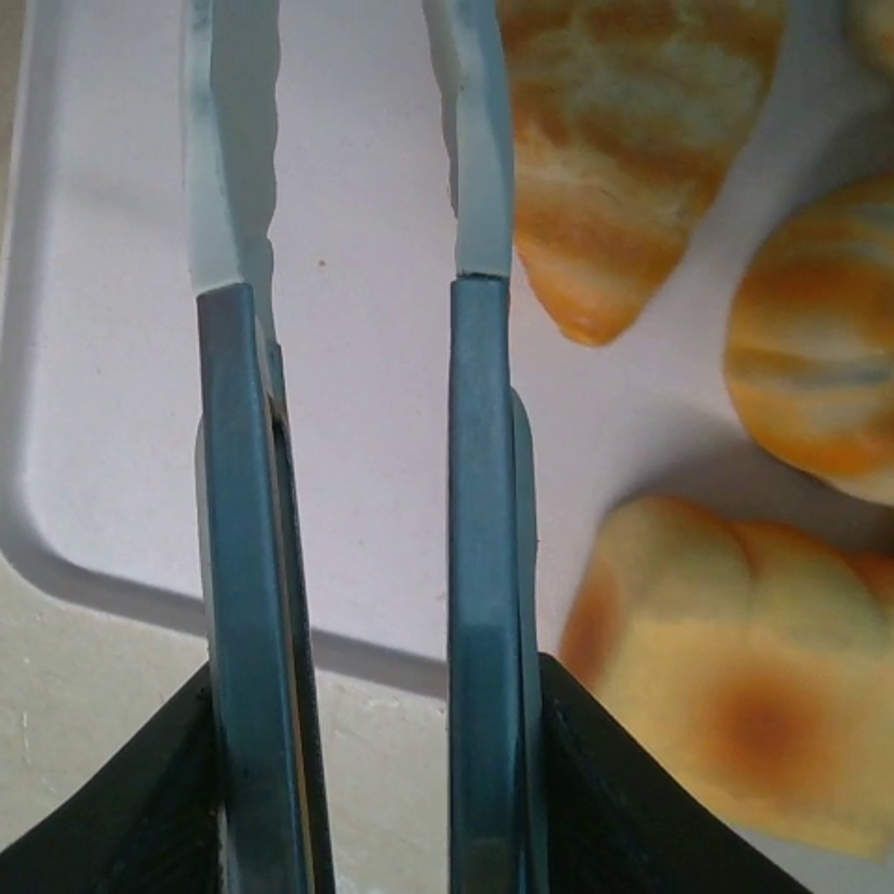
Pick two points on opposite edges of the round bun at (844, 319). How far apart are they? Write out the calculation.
Actual size ≈ 7.9 cm
Opposite edges: (844, 187), (844, 490)
Apparent size = 490 − 187 = 303 px
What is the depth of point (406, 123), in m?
0.21
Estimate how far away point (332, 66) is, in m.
0.20
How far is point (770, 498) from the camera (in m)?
0.22
